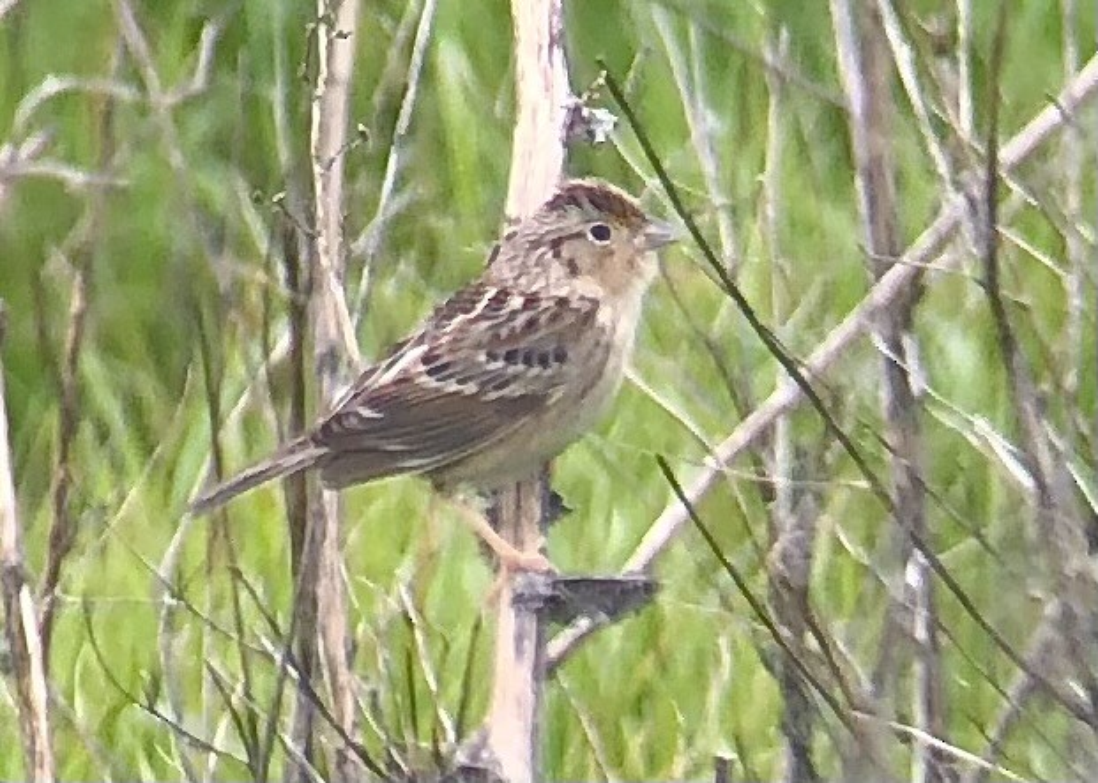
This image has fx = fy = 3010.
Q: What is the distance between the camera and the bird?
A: 66.3 centimetres
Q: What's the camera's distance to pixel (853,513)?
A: 63.3 centimetres
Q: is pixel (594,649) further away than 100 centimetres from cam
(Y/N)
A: N
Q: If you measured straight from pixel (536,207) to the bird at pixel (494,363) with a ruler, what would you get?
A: 5.1 centimetres
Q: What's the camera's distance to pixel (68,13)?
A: 68.4 centimetres
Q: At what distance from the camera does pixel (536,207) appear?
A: 62.5 centimetres
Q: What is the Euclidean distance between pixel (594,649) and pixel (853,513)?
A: 6.5 centimetres
